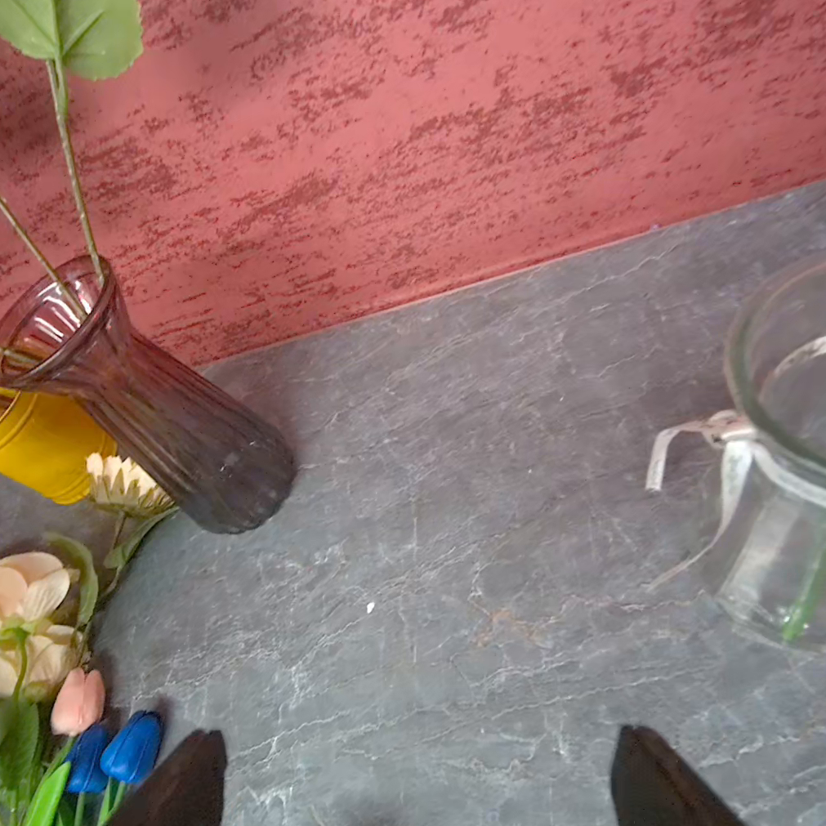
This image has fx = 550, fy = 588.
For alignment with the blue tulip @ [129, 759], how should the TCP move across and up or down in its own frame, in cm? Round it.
left 20 and down 26
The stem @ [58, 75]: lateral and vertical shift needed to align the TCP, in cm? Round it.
left 18 and up 12
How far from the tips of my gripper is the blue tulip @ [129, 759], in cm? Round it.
38
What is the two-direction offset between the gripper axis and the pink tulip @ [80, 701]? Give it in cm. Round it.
left 26 and down 26
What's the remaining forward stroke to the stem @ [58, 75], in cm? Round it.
27
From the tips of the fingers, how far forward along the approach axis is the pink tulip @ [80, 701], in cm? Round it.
24
